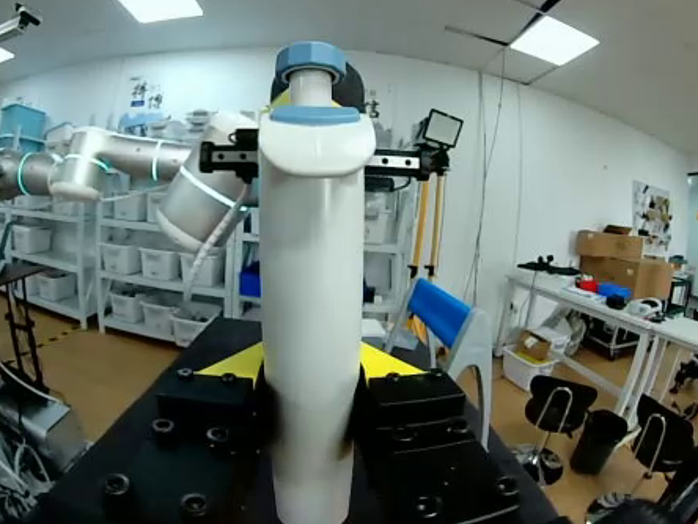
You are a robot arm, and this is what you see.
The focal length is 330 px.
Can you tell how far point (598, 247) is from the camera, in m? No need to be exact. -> roughly 2.6 m
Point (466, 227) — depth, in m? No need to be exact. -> roughly 2.8 m
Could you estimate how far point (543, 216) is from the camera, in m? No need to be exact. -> roughly 2.9 m
